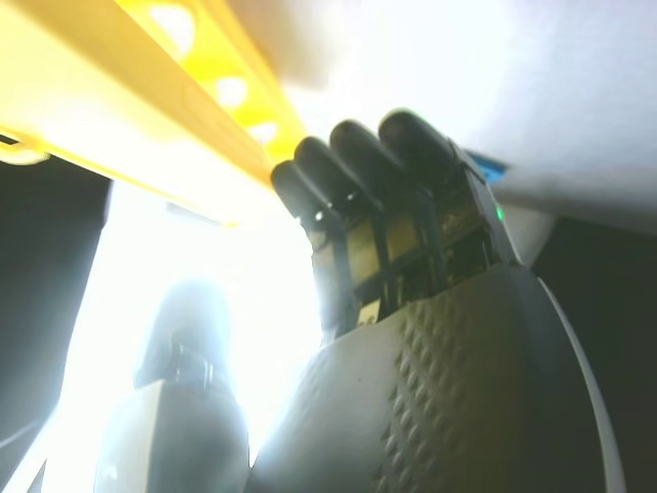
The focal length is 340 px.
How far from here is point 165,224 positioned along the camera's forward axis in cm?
44.9

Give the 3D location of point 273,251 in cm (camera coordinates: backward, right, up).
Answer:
(-42.6, -9.8, 1.4)

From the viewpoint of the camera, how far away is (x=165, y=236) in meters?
0.448

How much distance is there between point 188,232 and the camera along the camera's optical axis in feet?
1.455

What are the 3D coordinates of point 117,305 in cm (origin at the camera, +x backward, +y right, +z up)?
(-44.7, -31.0, -5.7)

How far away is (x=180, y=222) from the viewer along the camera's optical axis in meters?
0.446

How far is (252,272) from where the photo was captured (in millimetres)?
429

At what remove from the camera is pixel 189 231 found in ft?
1.454

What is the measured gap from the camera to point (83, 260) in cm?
46.0

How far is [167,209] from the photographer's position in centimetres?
45.0

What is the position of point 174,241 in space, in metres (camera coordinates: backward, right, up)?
(-0.445, -0.233, 0.027)

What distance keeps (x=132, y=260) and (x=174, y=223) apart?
0.075m

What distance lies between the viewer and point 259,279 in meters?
0.428
